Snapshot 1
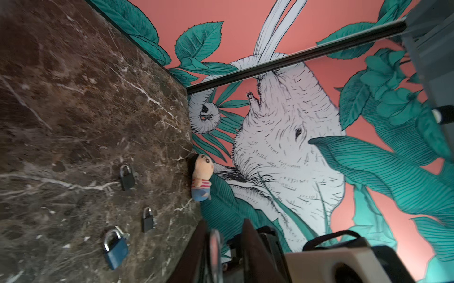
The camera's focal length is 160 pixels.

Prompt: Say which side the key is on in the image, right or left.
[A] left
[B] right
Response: A

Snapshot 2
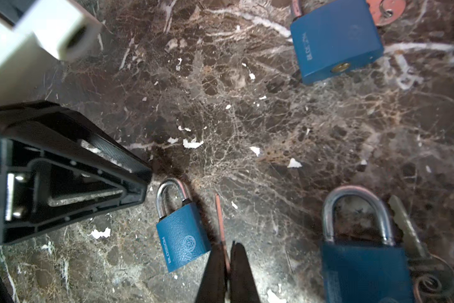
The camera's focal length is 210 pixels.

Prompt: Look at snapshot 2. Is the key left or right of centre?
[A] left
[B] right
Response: B

